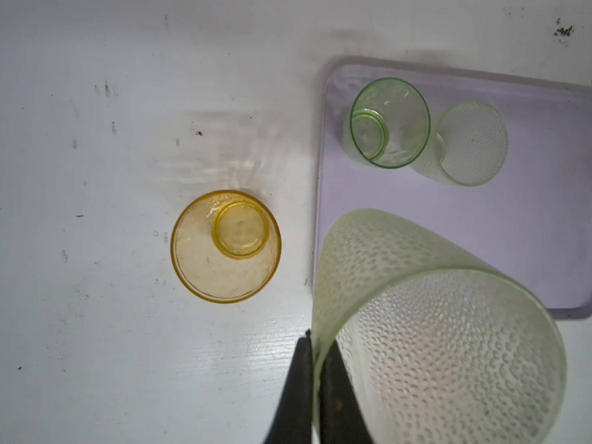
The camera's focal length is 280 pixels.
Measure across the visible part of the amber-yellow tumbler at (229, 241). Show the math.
Real size ≈ 10.7 cm
Endpoints: (185, 286), (265, 206)
Size in the image = √((265 − 185)² + (286 − 206)²) = 113 px
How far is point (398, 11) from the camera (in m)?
0.32
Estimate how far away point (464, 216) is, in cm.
33.6
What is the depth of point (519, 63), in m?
0.34
